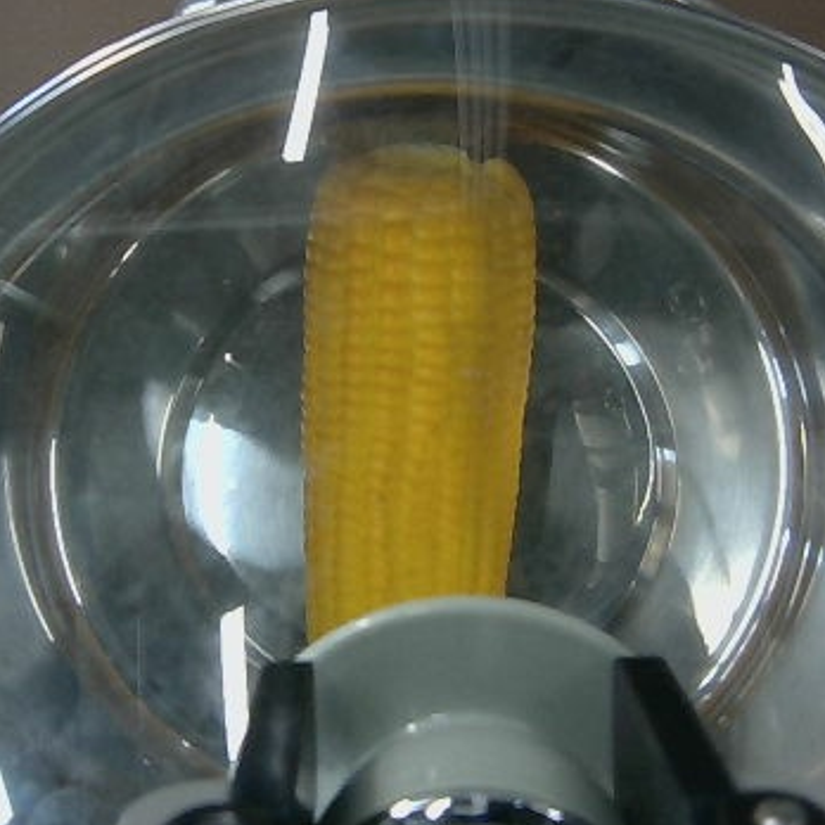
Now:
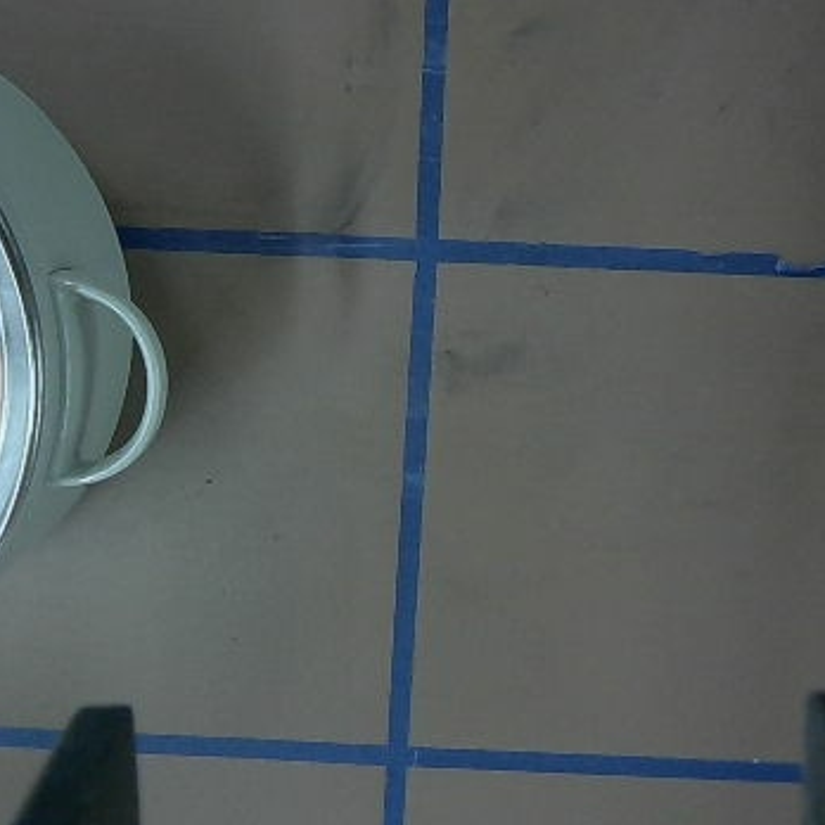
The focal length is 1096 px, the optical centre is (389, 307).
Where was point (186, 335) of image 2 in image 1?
out of view
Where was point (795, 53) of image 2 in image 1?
out of view
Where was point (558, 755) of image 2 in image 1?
out of view
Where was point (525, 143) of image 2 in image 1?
out of view
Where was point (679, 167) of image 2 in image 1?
out of view
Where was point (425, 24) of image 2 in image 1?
out of view
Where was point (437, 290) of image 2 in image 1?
out of view
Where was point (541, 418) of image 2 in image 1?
out of view
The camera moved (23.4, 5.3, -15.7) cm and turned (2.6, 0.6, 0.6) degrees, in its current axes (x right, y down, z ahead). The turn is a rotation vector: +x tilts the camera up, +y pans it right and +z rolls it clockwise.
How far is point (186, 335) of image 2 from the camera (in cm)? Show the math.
Same point in image 1: out of view, so can't triangulate
Depth by eye ≈ 48.2 cm
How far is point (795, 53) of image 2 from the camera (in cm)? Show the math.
Same point in image 1: out of view, so can't triangulate
Depth by eye ≈ 46.1 cm
